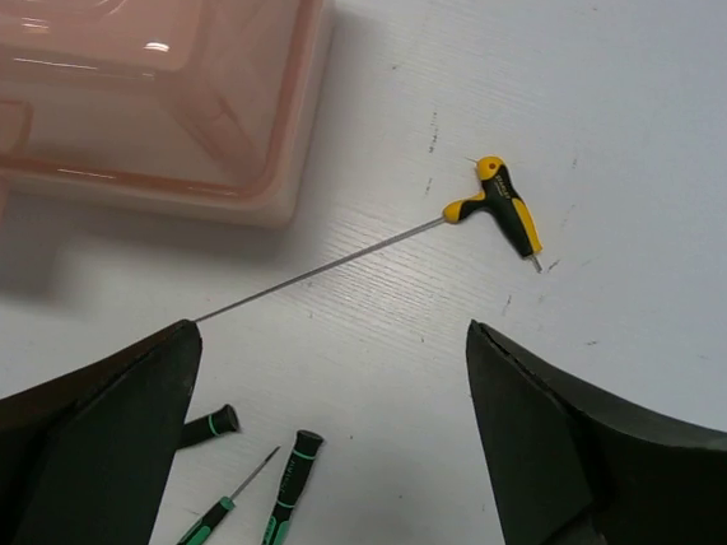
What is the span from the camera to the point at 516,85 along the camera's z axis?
0.385 m

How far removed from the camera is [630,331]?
0.351m

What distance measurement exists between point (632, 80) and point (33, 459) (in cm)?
43.7

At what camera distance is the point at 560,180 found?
0.371m

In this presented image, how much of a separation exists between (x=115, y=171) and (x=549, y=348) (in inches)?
11.79

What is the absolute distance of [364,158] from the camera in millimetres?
381

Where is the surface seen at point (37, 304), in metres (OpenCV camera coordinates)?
(-0.248, 0.025, 0.371)

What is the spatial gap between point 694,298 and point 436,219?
190 millimetres

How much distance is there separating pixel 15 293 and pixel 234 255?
173 millimetres

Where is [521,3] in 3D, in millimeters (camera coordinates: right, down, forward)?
(125, -213, 397)

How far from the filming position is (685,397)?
34.3cm

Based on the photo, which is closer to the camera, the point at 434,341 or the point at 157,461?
the point at 157,461

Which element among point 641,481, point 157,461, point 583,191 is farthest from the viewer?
point 583,191

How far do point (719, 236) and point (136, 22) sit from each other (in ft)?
1.279

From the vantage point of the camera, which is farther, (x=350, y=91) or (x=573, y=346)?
(x=350, y=91)

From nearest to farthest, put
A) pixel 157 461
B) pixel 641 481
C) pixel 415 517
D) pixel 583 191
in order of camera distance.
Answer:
pixel 641 481
pixel 157 461
pixel 415 517
pixel 583 191

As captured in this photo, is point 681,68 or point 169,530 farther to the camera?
point 681,68

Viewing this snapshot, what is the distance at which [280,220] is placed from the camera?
0.354 metres

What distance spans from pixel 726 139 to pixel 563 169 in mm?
123

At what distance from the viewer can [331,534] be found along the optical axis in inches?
13.19

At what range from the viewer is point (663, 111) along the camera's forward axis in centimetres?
37.7

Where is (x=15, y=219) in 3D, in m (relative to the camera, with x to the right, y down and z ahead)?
(-0.273, -0.042, 0.383)

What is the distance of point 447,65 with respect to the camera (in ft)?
1.283
